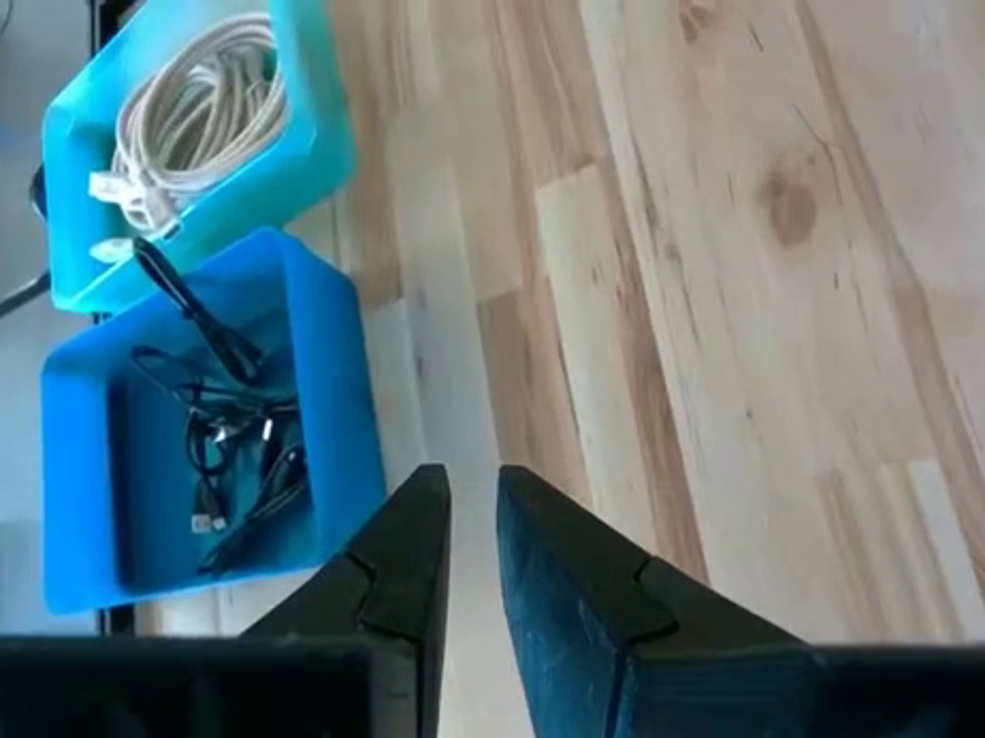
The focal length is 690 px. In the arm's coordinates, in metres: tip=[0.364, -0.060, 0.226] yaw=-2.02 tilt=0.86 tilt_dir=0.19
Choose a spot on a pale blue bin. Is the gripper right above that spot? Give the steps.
Pale blue bin: at (299, 171)
Spot straight below the gripper: (742, 567)
Offset right in the picture ≈ -0.203 m
Offset up in the picture ≈ 0.234 m
Picture right, in the arm's axes = (cos(yaw), sin(yaw)) = (cos(-2.02), sin(-2.02)) = (-0.434, -0.901)
Picture up, in the arm's axes = (-sin(yaw), cos(yaw)) = (0.901, -0.434)
Move = offset right * picture right + offset up * picture up = -0.203 * (-0.434, -0.901) + 0.234 * (0.901, -0.434) = (0.299, 0.081) m
Goal = tip + move = (0.364, -0.060) + (0.299, 0.081) = (0.663, 0.021) m
Distance to move = sqrt(0.299^2 + 0.081^2) = 0.310 m
Lined up (within 0.02 m)? 0.310 >= 0.02, so no
